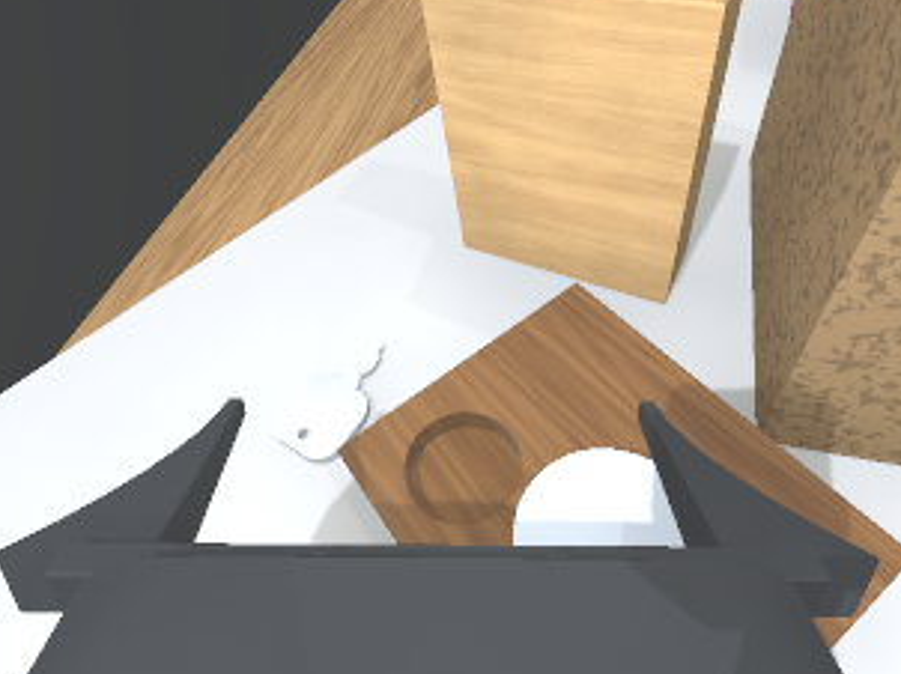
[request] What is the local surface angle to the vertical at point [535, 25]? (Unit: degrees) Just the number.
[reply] 0
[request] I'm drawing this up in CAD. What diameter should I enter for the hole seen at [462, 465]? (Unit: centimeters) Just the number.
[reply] 3
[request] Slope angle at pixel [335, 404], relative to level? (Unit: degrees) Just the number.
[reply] 0
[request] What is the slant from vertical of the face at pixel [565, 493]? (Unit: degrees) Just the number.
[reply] 90
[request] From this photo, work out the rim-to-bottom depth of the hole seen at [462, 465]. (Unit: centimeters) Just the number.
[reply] 1
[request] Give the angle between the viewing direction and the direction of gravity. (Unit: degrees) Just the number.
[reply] 36
